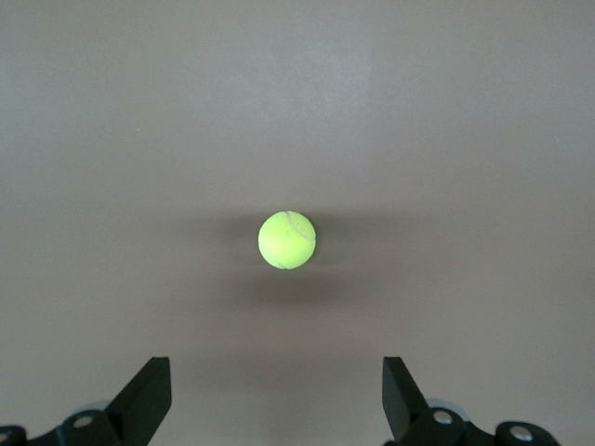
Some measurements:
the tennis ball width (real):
6.4 cm
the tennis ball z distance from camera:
39.7 cm
